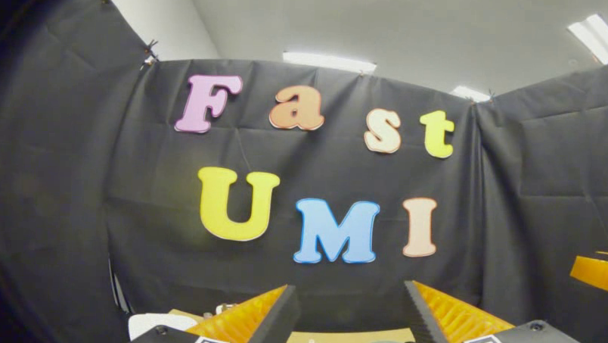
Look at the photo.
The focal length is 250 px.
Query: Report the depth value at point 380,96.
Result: 1080mm.
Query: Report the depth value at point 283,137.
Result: 1069mm.
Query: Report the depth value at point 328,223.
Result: 1000mm.
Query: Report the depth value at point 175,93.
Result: 1094mm.
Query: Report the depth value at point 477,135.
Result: 946mm.
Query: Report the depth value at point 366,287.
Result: 949mm.
